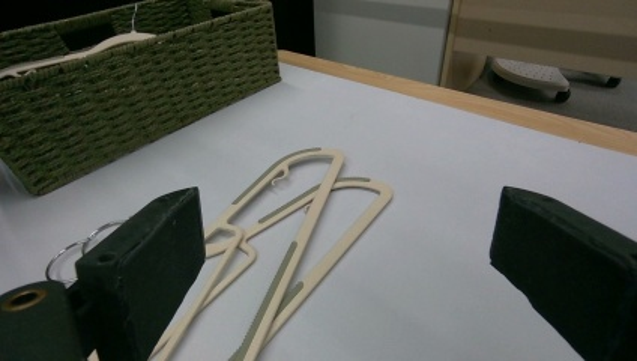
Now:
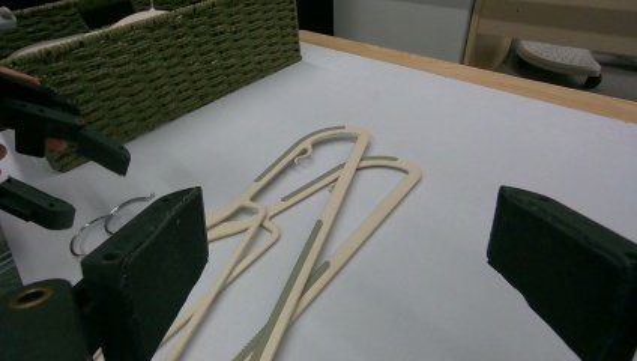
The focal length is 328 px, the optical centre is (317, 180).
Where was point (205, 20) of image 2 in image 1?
[184, 45]
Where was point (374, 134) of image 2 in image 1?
[349, 156]
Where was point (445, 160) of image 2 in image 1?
[415, 180]
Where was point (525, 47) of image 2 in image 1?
[499, 63]
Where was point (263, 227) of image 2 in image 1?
[240, 250]
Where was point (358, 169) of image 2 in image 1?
[332, 190]
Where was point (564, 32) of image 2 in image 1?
[533, 51]
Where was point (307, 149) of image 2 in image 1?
[283, 171]
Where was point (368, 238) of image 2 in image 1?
[341, 258]
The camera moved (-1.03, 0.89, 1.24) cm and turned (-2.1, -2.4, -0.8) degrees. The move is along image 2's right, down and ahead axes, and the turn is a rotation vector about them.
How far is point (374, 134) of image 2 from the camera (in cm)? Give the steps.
Match in image 1: (349, 156)
Lens distortion: small
Corrected for the turn = (349, 156) rotated by (2.1, 2.4, 0.8) degrees = (363, 144)
Disparity in x = 363 - 374 = -11 px
Pixels from centre = 363 - 317 = 46 px
Depth = (focal length * move right - pixels from centre * move ahead) / disparity = (328 * (-1.03) - 46 * 1.24) / (-11) = (-337.84 - 57.04) / (-11) = -394.88 / (-11) = 35.9 cm
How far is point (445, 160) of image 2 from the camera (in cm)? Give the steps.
Match in image 1: (415, 180)
Lens distortion: small
Corrected for the turn = (415, 180) rotated by (2.1, 2.4, 0.8) degrees = (430, 169)
Disparity in x = 430 - 445 = -15 px
Pixels from centre = 430 - 317 = 113 px
Depth = (focal length * move right - pixels from centre * move ahead) / disparity = (328 * (-1.03) - 113 * 1.24) / (-15) = (-337.84 - 140.12) / (-15) = -477.96 / (-15) = 31.9 cm
